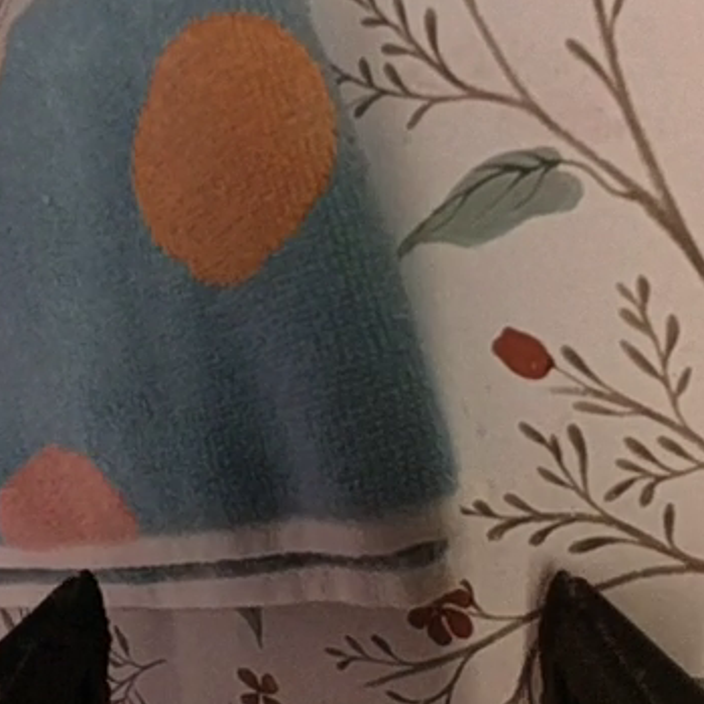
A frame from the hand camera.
In the left-right direction, how far is the blue towel near (160, 176) from the fingers? A rough figure will do. Use a full sentence.
Lining my fingers up with the blue towel near (160, 176) takes a sideways move of 31 mm to the left.
Does the TCP fall short of the blue towel near (160, 176) after 140 mm along its heading?
No.
